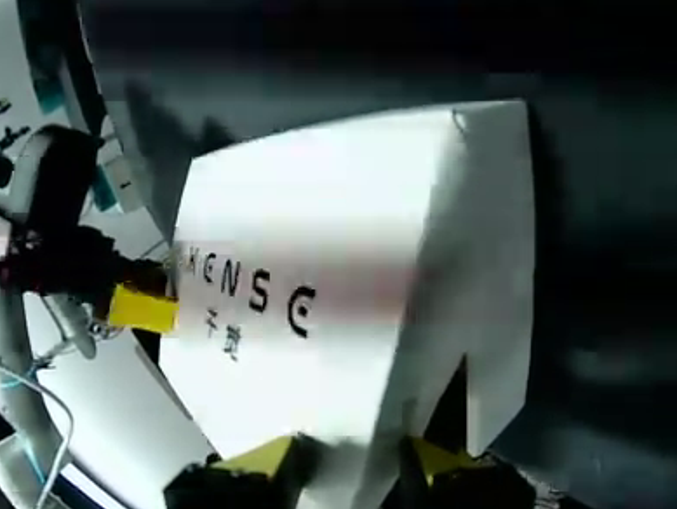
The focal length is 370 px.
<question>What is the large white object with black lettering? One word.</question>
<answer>Bag</answer>
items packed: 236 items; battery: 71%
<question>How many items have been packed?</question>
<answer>236 items have been packed.</answer>
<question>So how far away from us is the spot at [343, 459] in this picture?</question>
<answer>Approximately 9.3 cm.</answer>
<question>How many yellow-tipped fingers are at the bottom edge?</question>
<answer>Two fingers</answer>
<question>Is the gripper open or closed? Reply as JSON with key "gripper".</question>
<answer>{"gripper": "open"}</answer>
